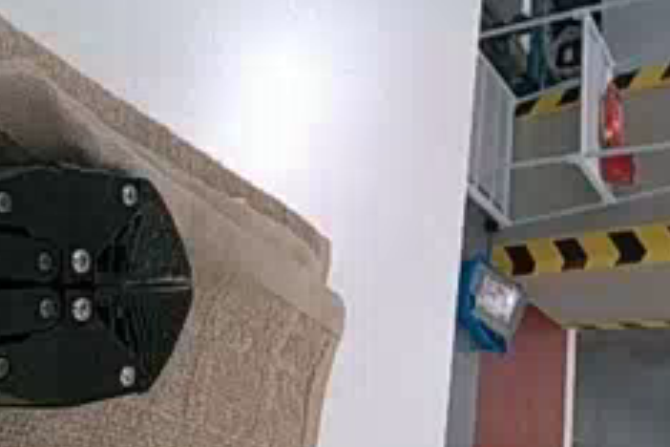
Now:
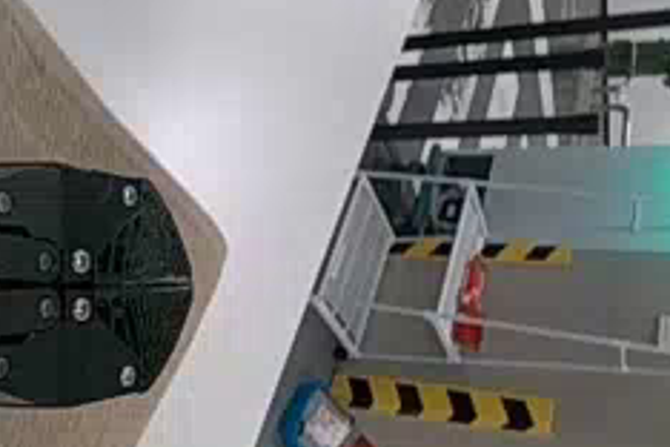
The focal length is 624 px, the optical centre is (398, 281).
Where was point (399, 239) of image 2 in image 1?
[521, 99]
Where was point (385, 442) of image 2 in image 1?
[555, 305]
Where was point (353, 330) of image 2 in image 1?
[498, 199]
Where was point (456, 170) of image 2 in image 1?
[564, 6]
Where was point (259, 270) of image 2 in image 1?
[424, 27]
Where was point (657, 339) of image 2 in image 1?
out of view
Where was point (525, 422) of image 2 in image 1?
out of view
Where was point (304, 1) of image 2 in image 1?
out of view
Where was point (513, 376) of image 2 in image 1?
out of view
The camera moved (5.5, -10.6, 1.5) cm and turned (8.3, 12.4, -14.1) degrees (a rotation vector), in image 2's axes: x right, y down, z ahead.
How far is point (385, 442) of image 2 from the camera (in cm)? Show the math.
Same point in image 1: (555, 305)
Lens distortion: small
Without the rotation = (555, 305) rotated by (-8.3, -12.4, 14.1) degrees = (398, 415)
Disparity in y = 415 − 442 = -27 px
Pixels from centre = 415 − 281 = 134 px
Depth = (focal length × move down − pixels from centre × move ahead) / disparity = (624 × (-10.6) − 134 × 1.5) / (-27) = (-6614.4 − 201) / (-27) = -6815.4 / (-27) = 252.4 cm
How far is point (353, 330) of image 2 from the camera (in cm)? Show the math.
Same point in image 1: (498, 199)
Lens distortion: small
Without the rotation = (498, 199) rotated by (-8.3, -12.4, 14.1) degrees = (369, 300)
Disparity in y = 300 − 330 = -30 px
Pixels from centre = 300 − 281 = 19 px
Depth = (focal length × move down − pixels from centre × move ahead) / disparity = (624 × (-10.6) − 19 × 1.5) / (-30) = (-6614.4 − 28.5) / (-30) = -6642.9 / (-30) = 221.4 cm
